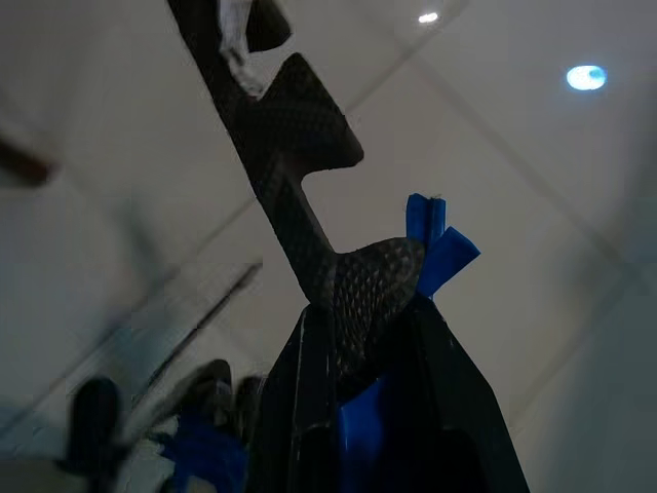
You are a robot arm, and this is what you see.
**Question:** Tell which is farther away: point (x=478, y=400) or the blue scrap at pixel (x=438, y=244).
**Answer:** blue scrap at pixel (x=438, y=244)

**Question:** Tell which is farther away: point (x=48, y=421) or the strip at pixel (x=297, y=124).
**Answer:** point (x=48, y=421)

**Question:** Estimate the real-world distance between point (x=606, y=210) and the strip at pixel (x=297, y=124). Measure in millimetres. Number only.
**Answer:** 808

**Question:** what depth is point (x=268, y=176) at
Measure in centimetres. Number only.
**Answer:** 11.1

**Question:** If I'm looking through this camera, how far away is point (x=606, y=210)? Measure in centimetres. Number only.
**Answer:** 74.3

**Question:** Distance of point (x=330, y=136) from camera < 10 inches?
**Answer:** Yep

